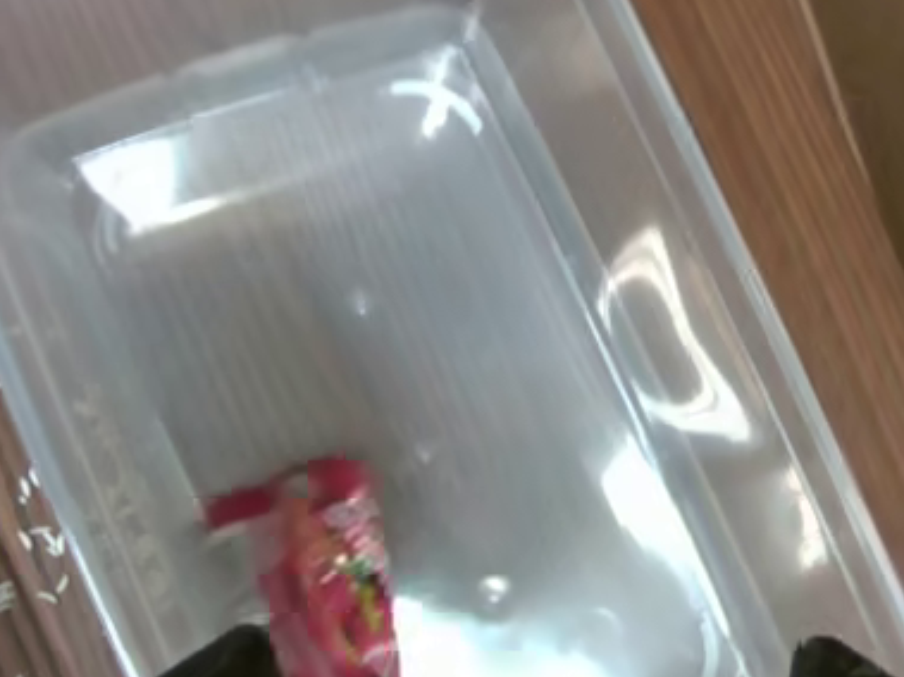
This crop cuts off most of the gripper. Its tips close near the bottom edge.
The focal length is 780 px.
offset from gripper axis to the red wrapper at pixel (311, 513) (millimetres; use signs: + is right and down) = (-65, 55)
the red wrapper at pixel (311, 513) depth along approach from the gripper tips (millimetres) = 113
